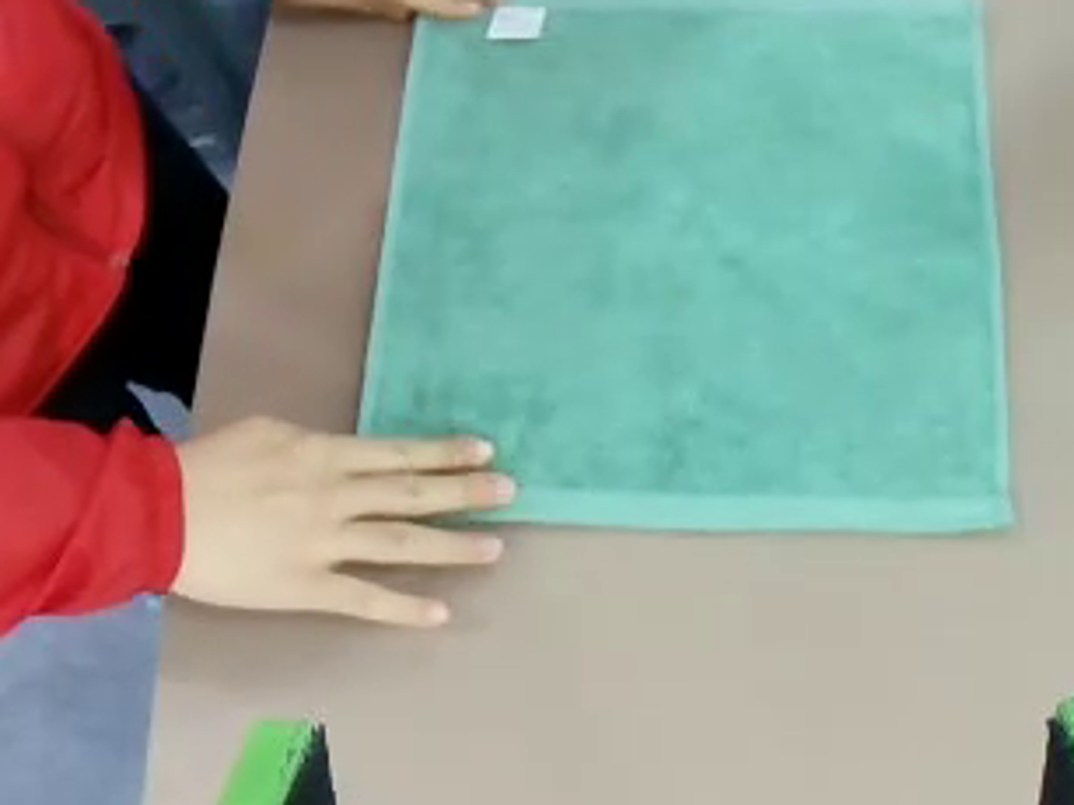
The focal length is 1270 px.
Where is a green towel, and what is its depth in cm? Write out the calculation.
Position in the image: (694, 264)
Edge pixels: (381, 255), (997, 264)
Size in the image = √((997 − 381)² + (264 − 255)²) = 616 px
Real size ≈ 34.7 cm
Depth = focal length × real size / size in the image = 1270 × 34.7 / 616 = 71.5 cm
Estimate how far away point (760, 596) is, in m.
0.63
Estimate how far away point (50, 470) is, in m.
0.52
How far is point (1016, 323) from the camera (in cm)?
67.7
